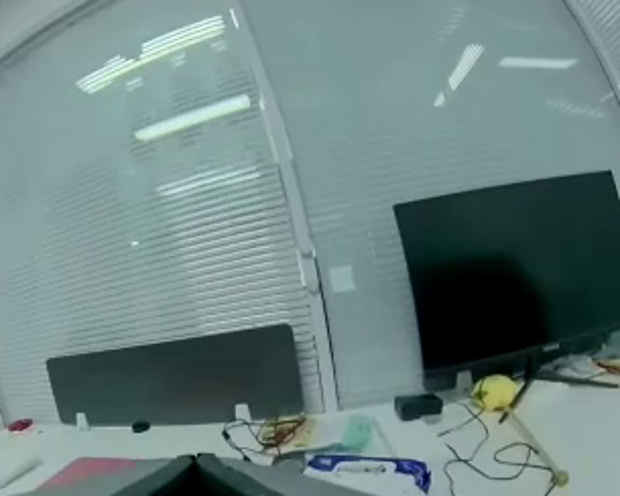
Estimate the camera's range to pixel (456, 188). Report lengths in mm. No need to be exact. Roughly 832 mm from the viewpoint.
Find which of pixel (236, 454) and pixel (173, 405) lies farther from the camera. That would be pixel (173, 405).
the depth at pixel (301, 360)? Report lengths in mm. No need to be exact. The camera is 752 mm from pixel (301, 360).
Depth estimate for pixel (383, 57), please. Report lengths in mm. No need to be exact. Approximately 870 mm.
